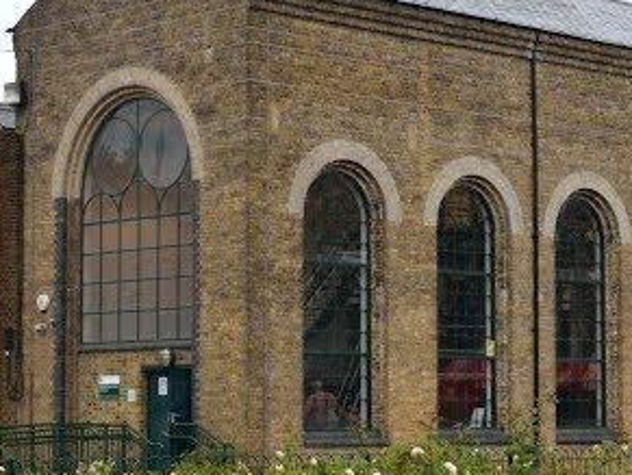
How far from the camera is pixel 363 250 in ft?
88.3

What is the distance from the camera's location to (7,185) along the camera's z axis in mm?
29643

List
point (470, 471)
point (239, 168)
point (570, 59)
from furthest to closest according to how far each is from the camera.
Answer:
1. point (570, 59)
2. point (239, 168)
3. point (470, 471)

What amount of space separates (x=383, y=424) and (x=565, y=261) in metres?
5.87

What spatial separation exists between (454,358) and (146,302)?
17.3 feet

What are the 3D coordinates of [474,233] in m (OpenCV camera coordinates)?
(2.74, -0.08, 28.69)

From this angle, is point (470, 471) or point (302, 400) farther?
point (302, 400)

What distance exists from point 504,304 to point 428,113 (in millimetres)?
3660

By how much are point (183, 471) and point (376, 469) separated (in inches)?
91.0

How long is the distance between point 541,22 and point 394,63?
4377 mm

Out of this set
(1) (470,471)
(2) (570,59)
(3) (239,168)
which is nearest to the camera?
(1) (470,471)

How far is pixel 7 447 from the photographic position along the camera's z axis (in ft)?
89.9

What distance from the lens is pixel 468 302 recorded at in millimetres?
28397

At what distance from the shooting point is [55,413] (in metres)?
28.0

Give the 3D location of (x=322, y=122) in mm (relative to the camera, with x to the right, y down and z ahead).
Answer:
(102, -1809, 26044)

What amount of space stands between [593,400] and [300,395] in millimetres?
7423

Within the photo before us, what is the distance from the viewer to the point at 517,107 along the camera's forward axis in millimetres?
29005

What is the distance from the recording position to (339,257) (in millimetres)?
26586

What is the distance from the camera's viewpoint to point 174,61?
86.9ft

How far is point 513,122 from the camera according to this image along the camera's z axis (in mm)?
28893

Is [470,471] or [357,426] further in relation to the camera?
[357,426]

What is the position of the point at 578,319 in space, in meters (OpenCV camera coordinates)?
(4.81, 1.51, 30.41)

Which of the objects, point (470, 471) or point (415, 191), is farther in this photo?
point (415, 191)
